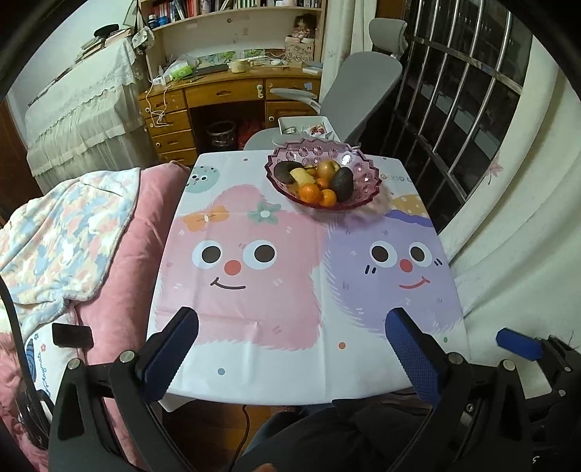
Depth of pixel (123, 166) from the viewer (cm)? Digits only.
123.1
I want to know how far pixel (268, 368) is from the camera. [cm] Digits only.
33.0
how about pixel (376, 317), is it farther than 20 centimeters from the camera
Yes
Between pixel (245, 263) and pixel (376, 317), what's the distance (cm)? Digits only.
27.3
Would you say pixel (224, 352) or pixel (245, 263) is farther from the camera?
pixel (245, 263)
What's the distance from my viewpoint to pixel (223, 249) (cm)? Digits only.
44.9
what depth is pixel (216, 320) at
[cm] Digits only.
37.0
